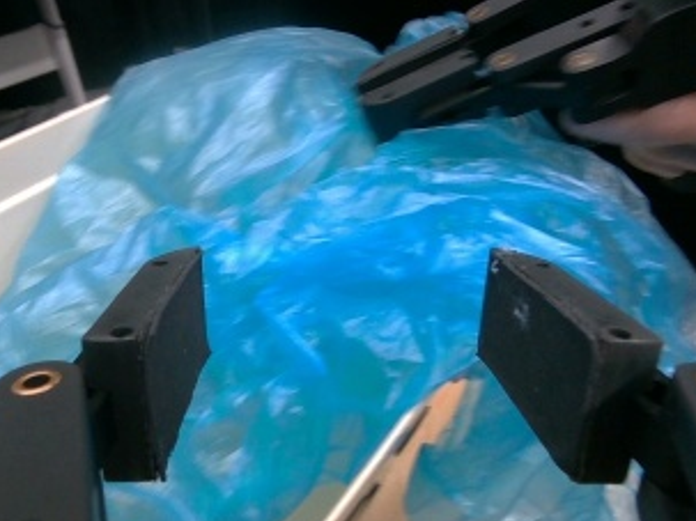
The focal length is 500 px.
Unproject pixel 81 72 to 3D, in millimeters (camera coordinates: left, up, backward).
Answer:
(1076, 762, -1900)

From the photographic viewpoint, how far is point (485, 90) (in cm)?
16.4

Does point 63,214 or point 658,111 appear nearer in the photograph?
point 658,111

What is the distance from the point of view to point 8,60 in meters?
1.485

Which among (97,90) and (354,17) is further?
(97,90)

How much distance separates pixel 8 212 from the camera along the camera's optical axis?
0.175 m

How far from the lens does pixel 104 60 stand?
6.477ft

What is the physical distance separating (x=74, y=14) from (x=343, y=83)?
206.9cm

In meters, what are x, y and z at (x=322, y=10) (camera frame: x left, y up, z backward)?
(0.068, 0.651, -1.288)

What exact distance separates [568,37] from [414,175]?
5.8 cm

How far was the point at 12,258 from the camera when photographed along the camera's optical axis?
0.595 ft

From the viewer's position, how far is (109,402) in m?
0.067

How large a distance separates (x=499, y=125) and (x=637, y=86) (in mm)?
48

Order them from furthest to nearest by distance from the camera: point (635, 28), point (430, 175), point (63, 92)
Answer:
point (63, 92) > point (430, 175) > point (635, 28)

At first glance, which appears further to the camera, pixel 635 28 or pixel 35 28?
pixel 35 28

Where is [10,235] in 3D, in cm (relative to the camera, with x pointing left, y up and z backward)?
(13.0, 1.0, -17.8)

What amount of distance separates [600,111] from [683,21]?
0.028m

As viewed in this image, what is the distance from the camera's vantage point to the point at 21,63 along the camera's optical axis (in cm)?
152.4

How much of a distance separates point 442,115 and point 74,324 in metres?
0.142

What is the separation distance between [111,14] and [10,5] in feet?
1.468

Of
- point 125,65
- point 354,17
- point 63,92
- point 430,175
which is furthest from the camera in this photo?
point 125,65

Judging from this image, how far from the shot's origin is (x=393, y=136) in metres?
0.180

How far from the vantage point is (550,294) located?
85 mm
